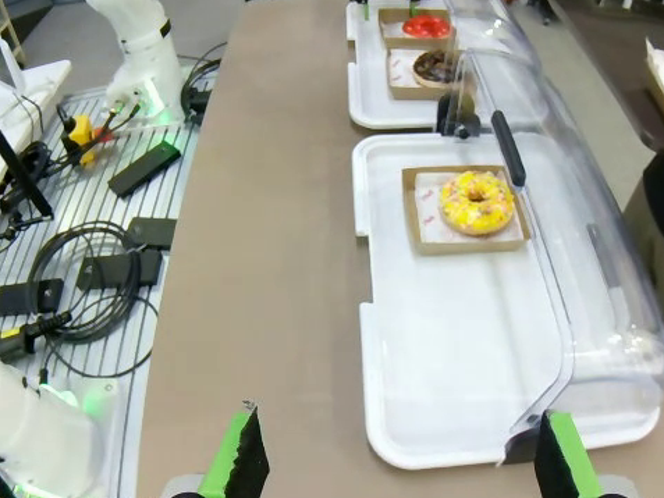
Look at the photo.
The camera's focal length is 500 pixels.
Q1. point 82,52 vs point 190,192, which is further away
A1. Point 82,52

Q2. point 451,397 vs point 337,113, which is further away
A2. Point 337,113

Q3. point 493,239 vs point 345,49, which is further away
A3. Point 345,49

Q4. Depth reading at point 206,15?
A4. Roughly 2951 mm

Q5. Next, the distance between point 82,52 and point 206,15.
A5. Roughly 867 mm

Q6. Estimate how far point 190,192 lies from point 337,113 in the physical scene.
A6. Roughly 263 mm

